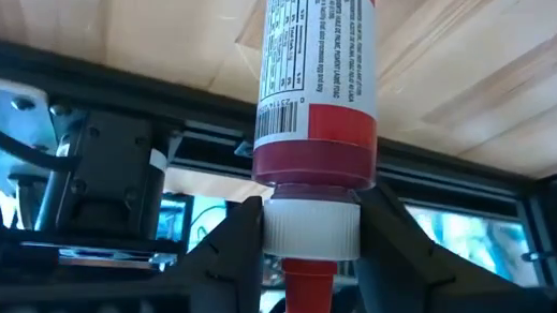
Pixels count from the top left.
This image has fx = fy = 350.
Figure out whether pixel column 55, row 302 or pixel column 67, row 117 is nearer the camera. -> pixel column 55, row 302
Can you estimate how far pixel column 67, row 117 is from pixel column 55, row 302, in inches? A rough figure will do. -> 7 inches
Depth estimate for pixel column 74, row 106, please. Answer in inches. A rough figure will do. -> 7 inches
